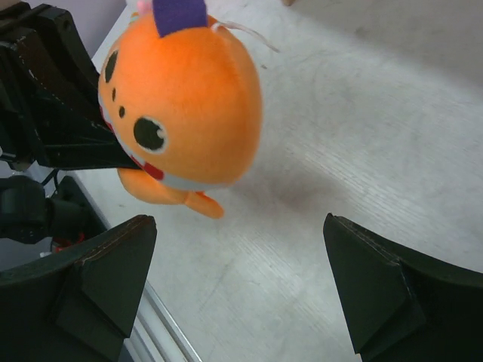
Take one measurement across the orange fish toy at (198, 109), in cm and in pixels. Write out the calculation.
Physical size ≈ 9.7 cm
Edge pixels: (101, 109), (261, 109)
Apparent size = 261 - 101 = 160 px
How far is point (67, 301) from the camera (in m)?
0.076
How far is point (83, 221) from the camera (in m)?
0.500
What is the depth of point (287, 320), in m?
0.329
